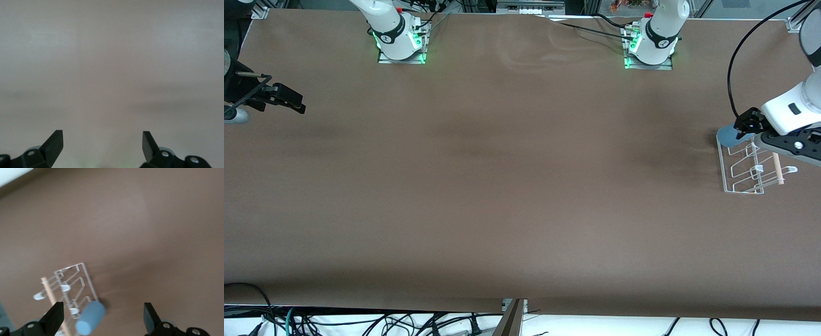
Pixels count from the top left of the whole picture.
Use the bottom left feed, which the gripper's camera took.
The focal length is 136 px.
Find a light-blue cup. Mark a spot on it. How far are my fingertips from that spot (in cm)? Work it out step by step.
Where the fingertips would meet: pixel (104, 304), depth ≈ 16.4 cm
Light-blue cup: pixel (91, 318), depth ≈ 46.1 cm
Ahead = object depth - fingertip depth = 46.1 - 16.4 = 29.7 cm
Right of the fingertips ≈ -6.5 cm
Down from the fingertips ≈ 15.9 cm
Straight-line distance = √(ahead² + right² + down²) = √(29.7² + (-6.5)² + 15.9²) = 34.3 cm
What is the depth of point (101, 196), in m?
0.520
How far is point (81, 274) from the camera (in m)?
0.585
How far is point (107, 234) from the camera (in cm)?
54.3
